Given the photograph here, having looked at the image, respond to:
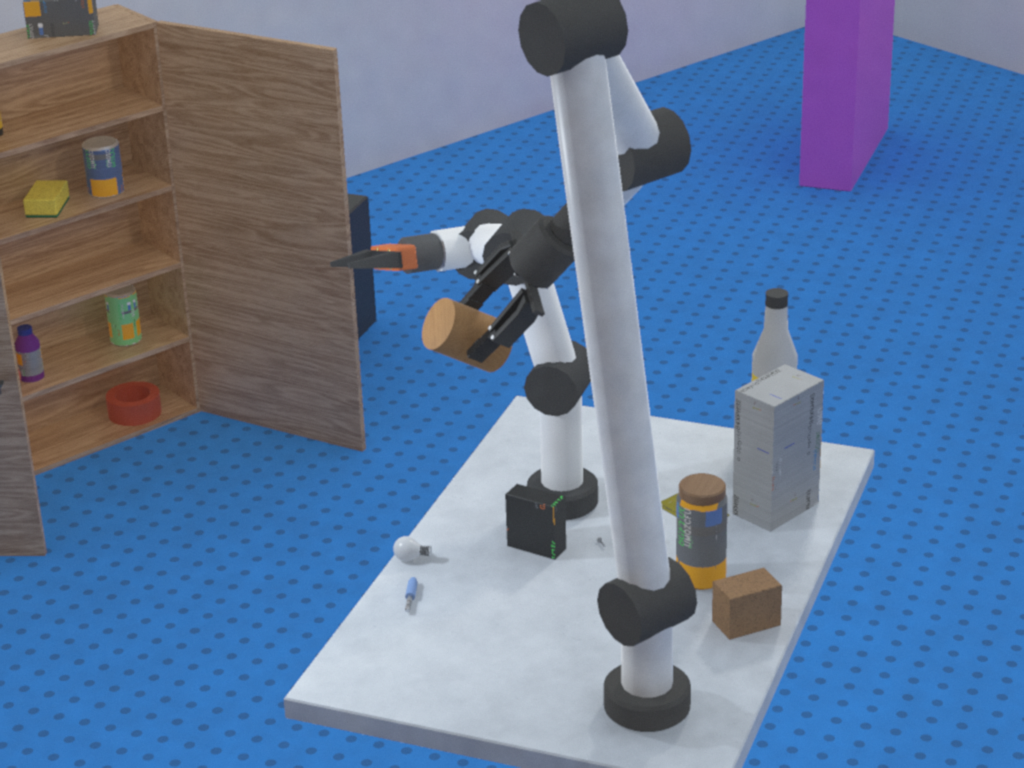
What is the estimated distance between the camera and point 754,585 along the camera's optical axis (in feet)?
8.201

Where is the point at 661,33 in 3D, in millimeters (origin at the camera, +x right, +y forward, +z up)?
(448, 6375, 1051)

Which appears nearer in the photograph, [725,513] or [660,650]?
[660,650]

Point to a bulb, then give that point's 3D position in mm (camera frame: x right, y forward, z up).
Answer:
(410, 549), at (-127, 2658, -207)

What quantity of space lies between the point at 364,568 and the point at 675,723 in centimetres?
176.8

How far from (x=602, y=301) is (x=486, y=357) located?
27.5cm

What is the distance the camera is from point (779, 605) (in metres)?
2.511

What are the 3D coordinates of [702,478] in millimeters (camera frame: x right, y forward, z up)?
(230, 2569, -114)

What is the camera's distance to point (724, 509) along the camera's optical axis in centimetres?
255.4

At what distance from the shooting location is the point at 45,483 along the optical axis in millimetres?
4381

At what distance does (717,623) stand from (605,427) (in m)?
0.403

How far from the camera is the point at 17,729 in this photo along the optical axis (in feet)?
11.964

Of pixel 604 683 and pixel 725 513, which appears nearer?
pixel 604 683

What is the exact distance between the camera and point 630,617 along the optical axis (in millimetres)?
2288

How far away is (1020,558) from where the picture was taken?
13.194ft

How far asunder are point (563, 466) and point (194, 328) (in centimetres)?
196.1

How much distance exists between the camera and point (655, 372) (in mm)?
4731

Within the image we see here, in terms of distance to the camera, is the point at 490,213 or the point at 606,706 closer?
the point at 606,706
